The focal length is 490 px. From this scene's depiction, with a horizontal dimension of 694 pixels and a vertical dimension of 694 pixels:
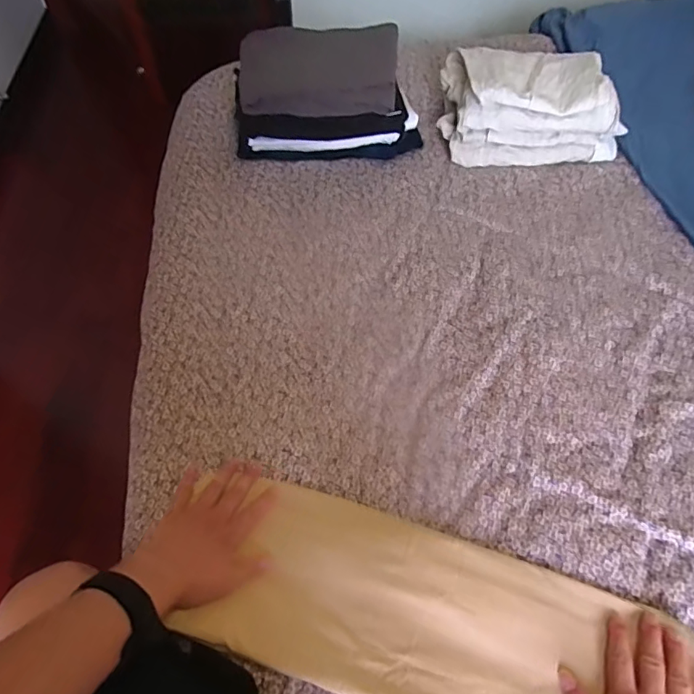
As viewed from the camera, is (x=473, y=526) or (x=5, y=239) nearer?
(x=473, y=526)

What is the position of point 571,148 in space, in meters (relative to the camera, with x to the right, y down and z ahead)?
(0.377, -0.332, 0.825)

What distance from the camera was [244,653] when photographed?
1.474ft

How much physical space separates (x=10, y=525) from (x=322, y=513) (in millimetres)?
881

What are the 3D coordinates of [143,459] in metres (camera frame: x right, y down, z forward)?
(-0.244, 0.135, 0.591)

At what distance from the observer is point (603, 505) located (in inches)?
21.21

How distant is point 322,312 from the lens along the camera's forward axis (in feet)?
2.221

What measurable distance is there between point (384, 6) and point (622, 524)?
1.513 m

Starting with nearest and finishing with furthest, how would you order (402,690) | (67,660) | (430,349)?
(67,660) < (402,690) < (430,349)

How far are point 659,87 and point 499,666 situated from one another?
100.1 cm

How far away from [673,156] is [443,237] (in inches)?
17.40

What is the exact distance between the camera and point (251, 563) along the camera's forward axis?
0.489 meters

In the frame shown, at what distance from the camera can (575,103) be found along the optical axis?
75.8 cm

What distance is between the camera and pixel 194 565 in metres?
0.453

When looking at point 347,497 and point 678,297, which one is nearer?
point 347,497

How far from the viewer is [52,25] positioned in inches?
75.87

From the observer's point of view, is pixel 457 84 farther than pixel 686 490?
Yes

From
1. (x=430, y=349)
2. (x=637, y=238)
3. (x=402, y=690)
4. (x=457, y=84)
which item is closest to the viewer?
(x=402, y=690)

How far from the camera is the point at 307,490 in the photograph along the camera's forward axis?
55.6 cm

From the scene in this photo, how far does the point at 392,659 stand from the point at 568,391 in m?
0.367

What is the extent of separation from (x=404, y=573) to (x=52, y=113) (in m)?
1.863

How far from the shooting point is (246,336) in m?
0.654

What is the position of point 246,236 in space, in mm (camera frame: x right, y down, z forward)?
(-151, -166, 742)
